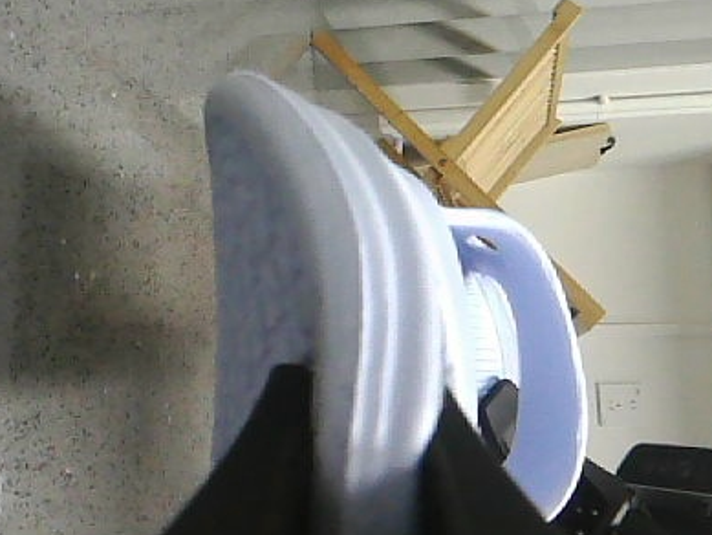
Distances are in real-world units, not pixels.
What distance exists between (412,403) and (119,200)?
0.384m

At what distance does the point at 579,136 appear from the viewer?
1.674 m

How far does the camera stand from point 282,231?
11.8cm

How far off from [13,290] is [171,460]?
19.6 centimetres

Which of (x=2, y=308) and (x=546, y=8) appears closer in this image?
(x=2, y=308)

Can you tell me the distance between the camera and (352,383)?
0.314ft

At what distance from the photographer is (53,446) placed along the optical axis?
0.391m

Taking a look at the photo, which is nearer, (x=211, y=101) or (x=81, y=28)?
(x=211, y=101)

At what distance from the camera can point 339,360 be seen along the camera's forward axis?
0.097 meters

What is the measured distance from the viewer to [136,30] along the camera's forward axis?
478 millimetres

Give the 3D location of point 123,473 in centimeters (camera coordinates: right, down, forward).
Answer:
(-11.5, 10.1, 46.0)

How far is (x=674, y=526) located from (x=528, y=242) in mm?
194

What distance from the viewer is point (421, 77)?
1287 mm

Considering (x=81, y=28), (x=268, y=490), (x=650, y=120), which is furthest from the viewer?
(x=650, y=120)

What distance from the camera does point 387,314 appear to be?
10.1 cm

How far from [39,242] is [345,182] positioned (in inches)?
11.65

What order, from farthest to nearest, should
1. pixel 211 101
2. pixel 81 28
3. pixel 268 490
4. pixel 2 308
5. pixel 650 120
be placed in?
1. pixel 650 120
2. pixel 81 28
3. pixel 2 308
4. pixel 211 101
5. pixel 268 490

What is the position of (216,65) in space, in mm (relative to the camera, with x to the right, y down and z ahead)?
(-96, -139, 611)

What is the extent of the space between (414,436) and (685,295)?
6.568 ft

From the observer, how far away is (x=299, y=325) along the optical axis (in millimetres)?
111

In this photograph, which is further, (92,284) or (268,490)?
(92,284)

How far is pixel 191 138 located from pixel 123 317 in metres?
0.146

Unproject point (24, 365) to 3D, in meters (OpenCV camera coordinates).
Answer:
(-0.132, 0.038, 0.367)
